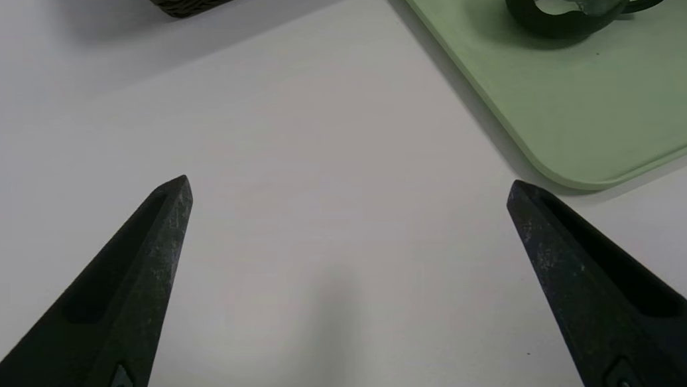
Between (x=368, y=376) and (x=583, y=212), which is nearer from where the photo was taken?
(x=368, y=376)

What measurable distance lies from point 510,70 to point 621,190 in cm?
10.1

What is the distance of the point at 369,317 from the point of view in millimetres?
223

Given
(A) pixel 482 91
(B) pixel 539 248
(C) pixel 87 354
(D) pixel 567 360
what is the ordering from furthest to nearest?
1. (A) pixel 482 91
2. (D) pixel 567 360
3. (B) pixel 539 248
4. (C) pixel 87 354

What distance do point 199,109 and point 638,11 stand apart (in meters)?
0.30

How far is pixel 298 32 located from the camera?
32.5 centimetres

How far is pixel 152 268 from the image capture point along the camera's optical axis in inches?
3.58

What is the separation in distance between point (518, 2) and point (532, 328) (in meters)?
0.20

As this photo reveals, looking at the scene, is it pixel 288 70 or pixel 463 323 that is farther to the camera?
pixel 288 70

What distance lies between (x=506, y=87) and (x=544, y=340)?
0.16 meters

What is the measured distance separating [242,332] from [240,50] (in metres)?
0.21

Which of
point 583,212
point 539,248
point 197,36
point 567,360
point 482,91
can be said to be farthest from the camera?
point 197,36

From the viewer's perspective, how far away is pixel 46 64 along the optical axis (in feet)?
1.10

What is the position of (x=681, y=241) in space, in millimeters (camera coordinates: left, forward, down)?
(-174, 228, 25)

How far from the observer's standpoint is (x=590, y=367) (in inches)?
3.53

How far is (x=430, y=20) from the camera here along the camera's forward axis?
11.91 inches

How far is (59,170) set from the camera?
11.21 inches

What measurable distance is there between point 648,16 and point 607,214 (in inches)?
6.08

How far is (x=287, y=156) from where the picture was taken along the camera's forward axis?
10.77 inches

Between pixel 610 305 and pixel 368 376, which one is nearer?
pixel 610 305

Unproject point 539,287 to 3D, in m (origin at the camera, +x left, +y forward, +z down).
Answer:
(-0.100, 0.223, 0.048)

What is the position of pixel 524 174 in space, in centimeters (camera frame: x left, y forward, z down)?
(-10.5, 25.4, -1.1)

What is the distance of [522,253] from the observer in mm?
232
